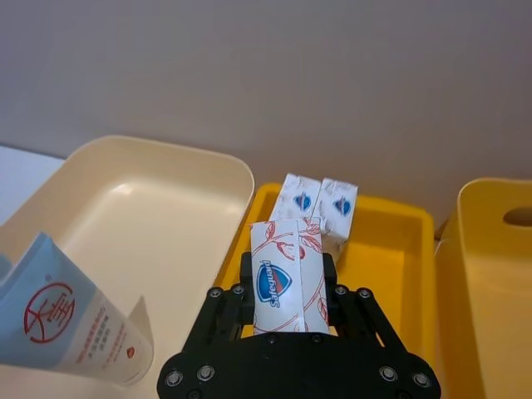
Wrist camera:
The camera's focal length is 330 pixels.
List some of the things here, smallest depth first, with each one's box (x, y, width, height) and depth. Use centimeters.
- blue and white tube: [0, 234, 153, 151]; 21.5 cm
- yellow plastic basket: [436, 179, 96, 220]; 35.4 cm
- yellow plastic tray: [216, 184, 220, 181]; 37.5 cm
- beige plastic bin: [0, 136, 254, 263]; 42.8 cm

